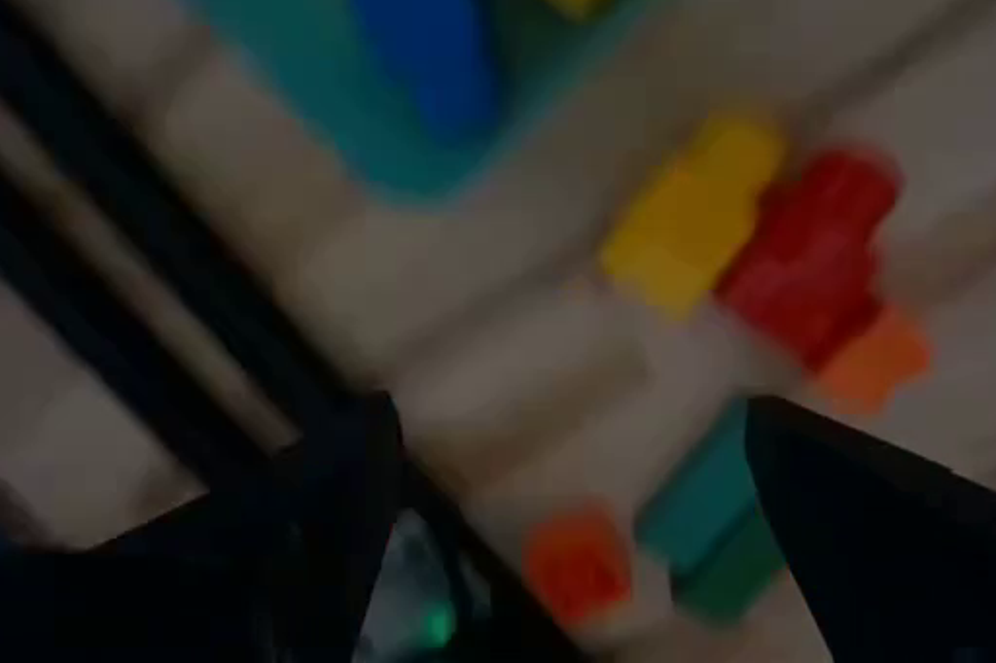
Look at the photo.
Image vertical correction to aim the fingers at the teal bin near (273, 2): Up
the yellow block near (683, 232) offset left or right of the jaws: Right: 3.5 cm
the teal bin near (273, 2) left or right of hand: Left
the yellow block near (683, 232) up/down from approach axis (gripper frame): Up: 1.7 cm
